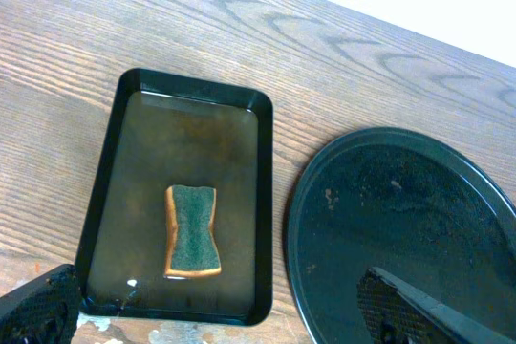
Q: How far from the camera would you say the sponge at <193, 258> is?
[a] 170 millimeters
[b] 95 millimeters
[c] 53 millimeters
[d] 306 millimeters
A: d
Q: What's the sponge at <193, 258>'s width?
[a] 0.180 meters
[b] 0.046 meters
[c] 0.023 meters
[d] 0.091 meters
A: b
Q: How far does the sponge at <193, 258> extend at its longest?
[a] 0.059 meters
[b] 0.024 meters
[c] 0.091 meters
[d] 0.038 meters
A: c
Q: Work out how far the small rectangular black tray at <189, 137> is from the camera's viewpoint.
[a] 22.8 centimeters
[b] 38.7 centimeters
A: b
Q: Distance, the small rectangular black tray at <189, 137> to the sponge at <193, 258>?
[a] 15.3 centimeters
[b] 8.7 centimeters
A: a
